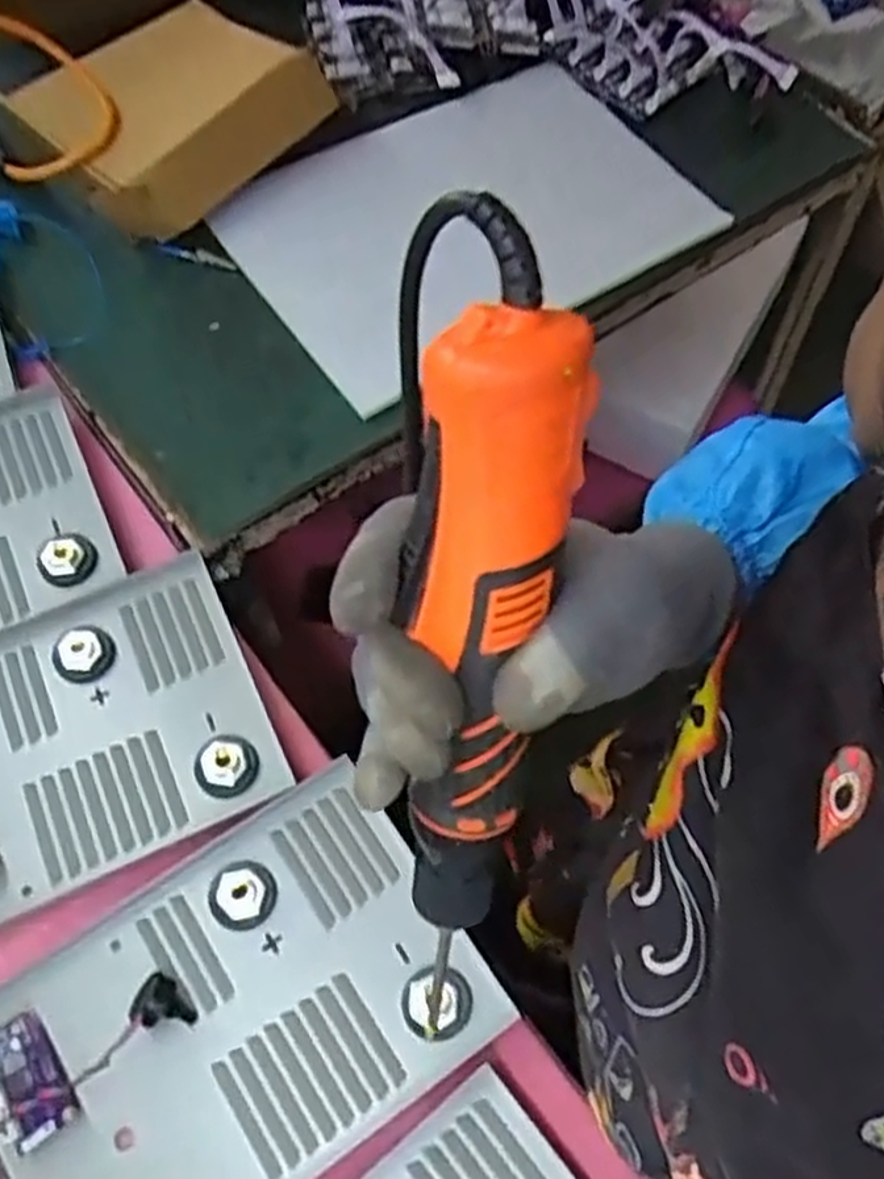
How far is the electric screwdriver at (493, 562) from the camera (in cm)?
33.5
